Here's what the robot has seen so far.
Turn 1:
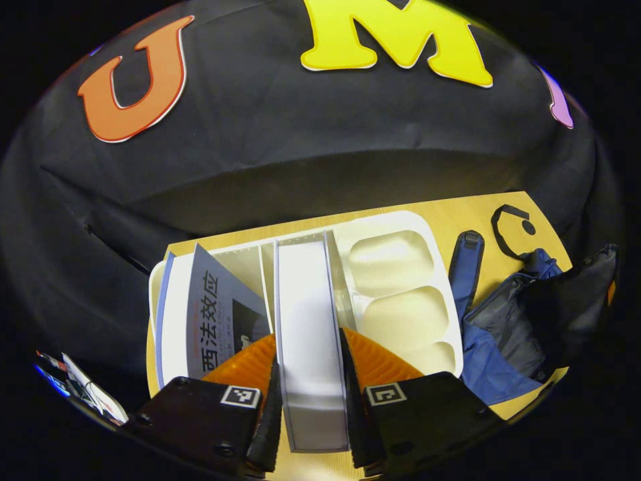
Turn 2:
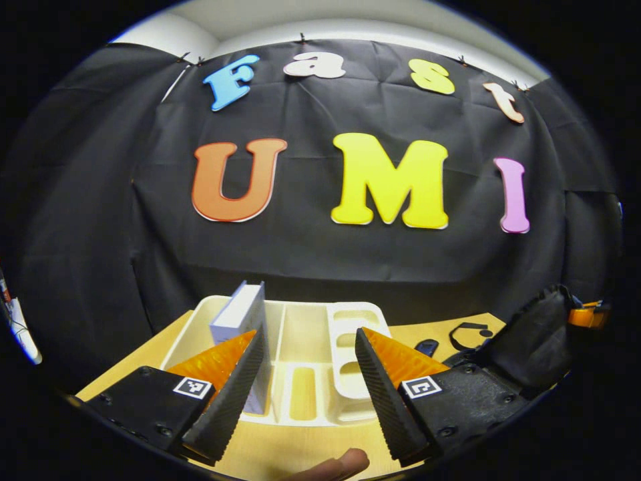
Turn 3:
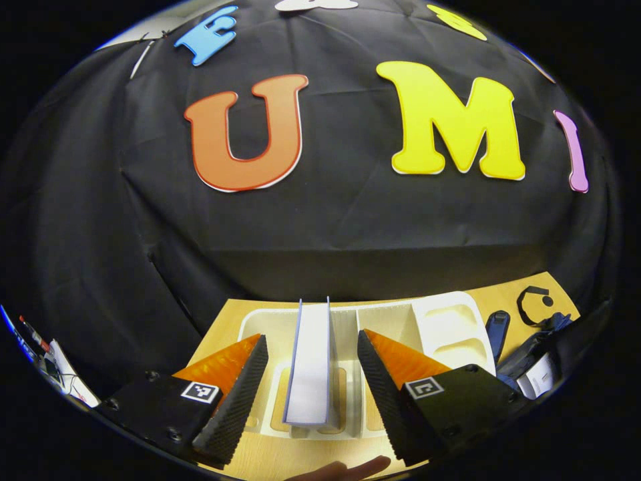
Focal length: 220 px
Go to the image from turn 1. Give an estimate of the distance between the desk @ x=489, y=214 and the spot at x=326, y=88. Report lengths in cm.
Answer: Approx. 51 centimeters
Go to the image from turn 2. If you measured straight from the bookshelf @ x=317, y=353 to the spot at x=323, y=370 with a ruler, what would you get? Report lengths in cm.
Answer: Approx. 5 centimeters
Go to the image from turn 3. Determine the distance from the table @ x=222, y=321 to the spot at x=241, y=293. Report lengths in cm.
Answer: Approx. 11 centimeters
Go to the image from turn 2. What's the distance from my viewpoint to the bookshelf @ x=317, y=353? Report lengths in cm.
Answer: Approx. 39 centimeters
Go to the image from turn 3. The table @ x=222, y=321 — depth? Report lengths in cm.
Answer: Approx. 50 centimeters
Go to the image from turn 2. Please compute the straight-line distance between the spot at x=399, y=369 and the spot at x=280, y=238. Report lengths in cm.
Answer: Approx. 52 centimeters
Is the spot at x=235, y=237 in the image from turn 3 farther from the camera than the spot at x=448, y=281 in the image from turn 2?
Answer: No
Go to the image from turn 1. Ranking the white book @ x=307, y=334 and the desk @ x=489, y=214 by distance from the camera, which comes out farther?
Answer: The desk
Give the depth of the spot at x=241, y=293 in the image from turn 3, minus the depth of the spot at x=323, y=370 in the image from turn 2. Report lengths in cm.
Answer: 20 centimeters
